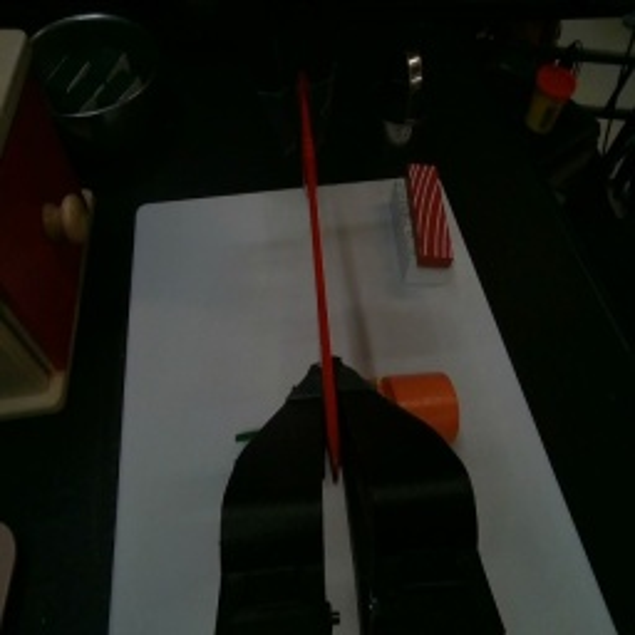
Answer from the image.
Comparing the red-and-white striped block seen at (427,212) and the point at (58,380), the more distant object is the red-and-white striped block seen at (427,212).
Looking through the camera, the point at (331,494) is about 9.3 inches away.
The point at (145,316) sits 11.0 inches from the camera.
